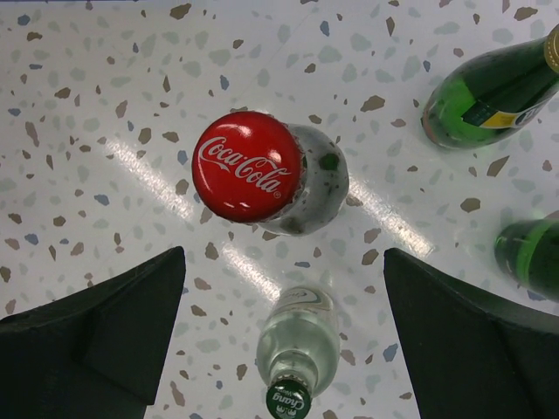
Relative to my fingers, the green bottle near [498, 91] is on my right.
The remaining forward travel before the fingers are even with the green bottle near [498, 91] is 11.6 cm.
